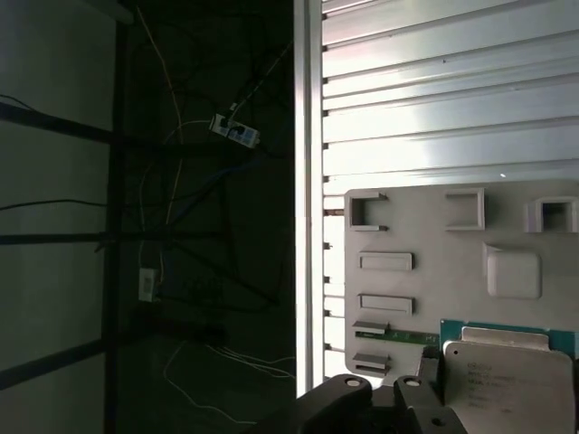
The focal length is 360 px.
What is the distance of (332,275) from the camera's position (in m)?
0.39

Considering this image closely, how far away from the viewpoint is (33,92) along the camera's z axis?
4.117ft

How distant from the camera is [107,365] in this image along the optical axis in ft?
5.04

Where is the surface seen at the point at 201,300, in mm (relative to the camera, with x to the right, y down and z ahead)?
(-335, 297, 1389)

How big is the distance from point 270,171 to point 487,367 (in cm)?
117.8

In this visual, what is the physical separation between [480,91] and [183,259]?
1.26 metres

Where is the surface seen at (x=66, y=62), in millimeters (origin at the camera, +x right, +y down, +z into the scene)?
(-847, -617, 1358)

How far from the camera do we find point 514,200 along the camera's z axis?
1.066 feet

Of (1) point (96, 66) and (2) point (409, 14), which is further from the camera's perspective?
(1) point (96, 66)

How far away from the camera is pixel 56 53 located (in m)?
1.32

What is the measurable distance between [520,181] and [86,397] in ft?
5.64

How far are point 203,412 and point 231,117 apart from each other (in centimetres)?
113.9

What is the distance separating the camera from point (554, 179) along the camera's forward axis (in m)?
0.31

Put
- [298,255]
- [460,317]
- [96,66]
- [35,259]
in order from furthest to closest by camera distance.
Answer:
[96,66], [35,259], [298,255], [460,317]

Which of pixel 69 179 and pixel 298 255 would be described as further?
pixel 69 179

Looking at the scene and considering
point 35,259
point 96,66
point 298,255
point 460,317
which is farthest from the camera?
point 96,66

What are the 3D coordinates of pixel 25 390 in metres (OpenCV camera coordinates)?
(-0.926, 0.588, 1.254)

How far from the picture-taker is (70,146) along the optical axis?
1.40 m

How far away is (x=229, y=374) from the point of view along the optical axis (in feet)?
4.37

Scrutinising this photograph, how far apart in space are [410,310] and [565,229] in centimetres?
14.6

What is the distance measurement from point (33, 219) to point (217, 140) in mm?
727

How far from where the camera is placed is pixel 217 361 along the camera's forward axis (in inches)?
53.36
